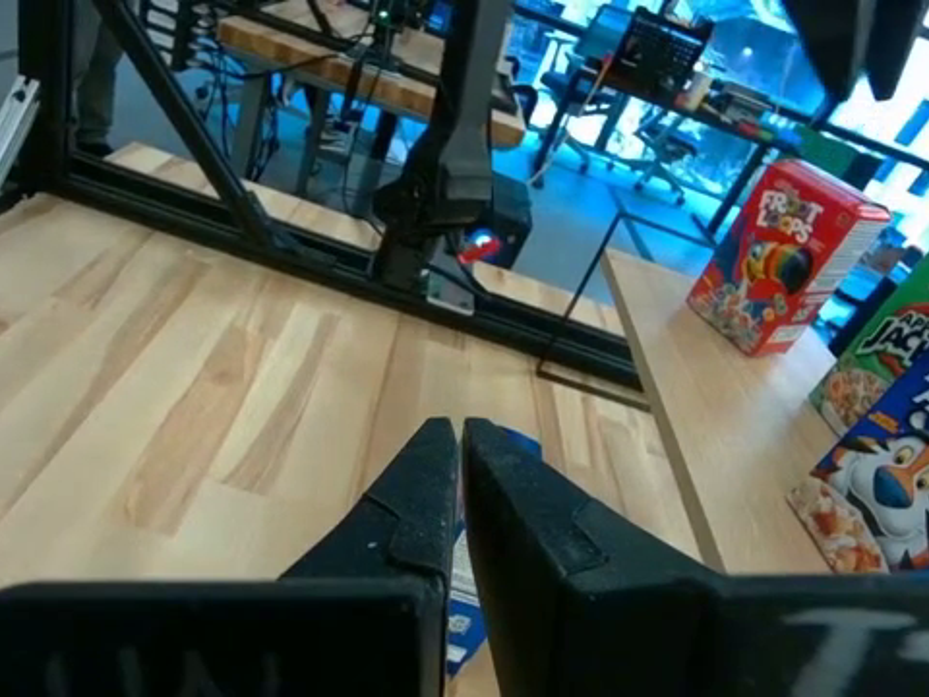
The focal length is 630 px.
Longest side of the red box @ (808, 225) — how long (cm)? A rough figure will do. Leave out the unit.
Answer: 13
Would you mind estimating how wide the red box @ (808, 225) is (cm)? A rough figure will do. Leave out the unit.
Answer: 8
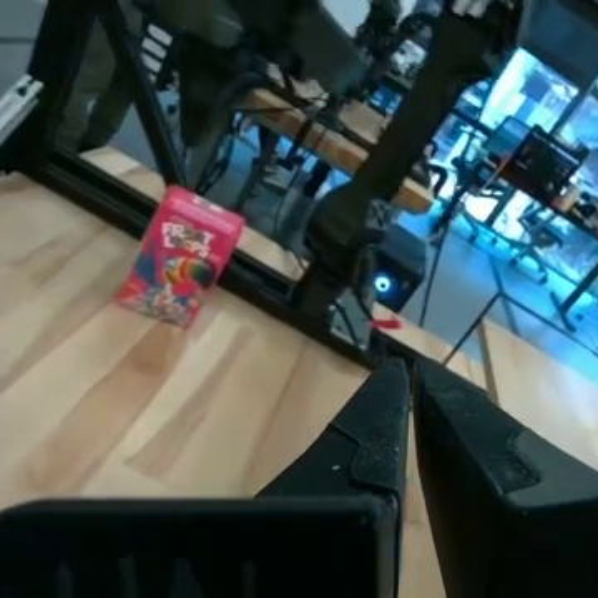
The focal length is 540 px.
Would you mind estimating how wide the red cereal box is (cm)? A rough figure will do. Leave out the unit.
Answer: 7
